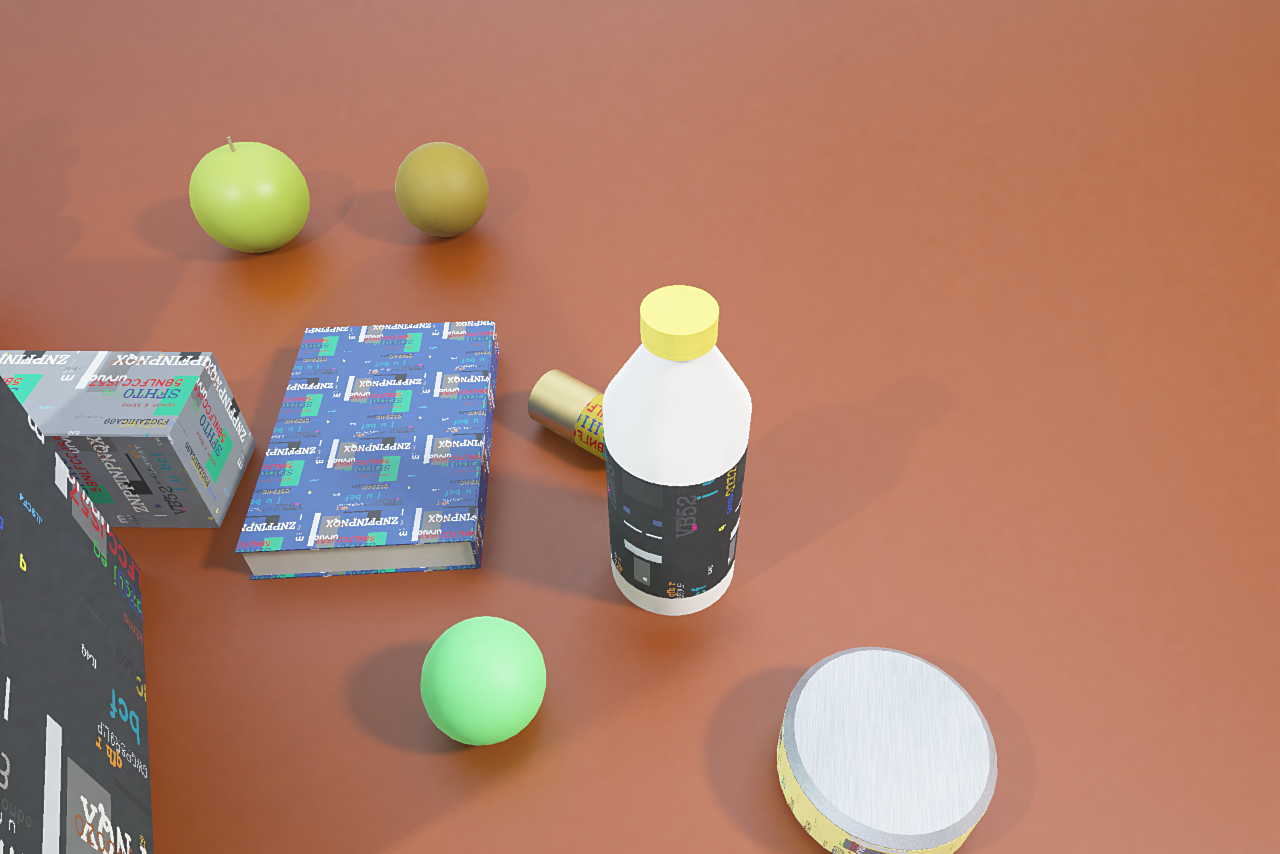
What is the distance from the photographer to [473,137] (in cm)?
76.9

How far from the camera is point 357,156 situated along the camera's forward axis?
2.457ft

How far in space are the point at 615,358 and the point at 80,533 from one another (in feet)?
1.000

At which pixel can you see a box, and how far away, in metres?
(138, 430), 0.428 metres

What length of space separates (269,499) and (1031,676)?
1.262 ft

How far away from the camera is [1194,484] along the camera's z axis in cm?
49.3

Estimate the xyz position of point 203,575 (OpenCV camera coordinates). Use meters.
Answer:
(-0.224, 0.076, 0.458)

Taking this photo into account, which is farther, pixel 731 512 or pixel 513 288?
pixel 513 288

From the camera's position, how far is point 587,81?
84.0 cm

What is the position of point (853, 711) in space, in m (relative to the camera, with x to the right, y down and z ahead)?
(0.088, 0.117, 0.366)

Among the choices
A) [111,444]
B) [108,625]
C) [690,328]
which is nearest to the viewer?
[690,328]

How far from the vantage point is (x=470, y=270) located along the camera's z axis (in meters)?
0.637

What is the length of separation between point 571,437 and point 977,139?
484 millimetres

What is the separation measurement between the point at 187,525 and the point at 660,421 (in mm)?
285

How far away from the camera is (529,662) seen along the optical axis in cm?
37.4

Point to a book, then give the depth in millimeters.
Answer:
(378,454), 482 millimeters

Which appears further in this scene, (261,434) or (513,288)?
(513,288)

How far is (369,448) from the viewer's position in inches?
19.10

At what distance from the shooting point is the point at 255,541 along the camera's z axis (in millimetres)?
443
